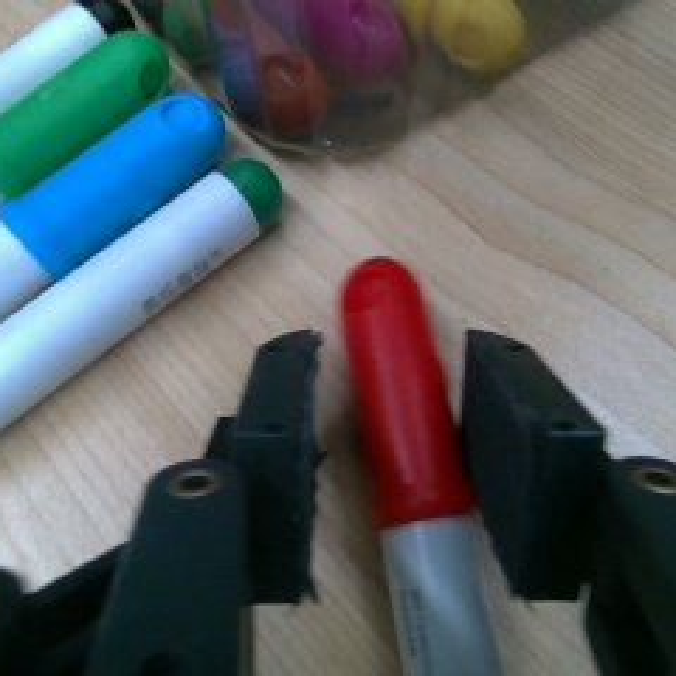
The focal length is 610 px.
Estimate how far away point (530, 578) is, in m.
0.073
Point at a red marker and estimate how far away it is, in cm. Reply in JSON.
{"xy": [407, 423], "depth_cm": 8.8}
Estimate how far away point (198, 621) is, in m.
0.049
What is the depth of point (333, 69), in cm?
10.9
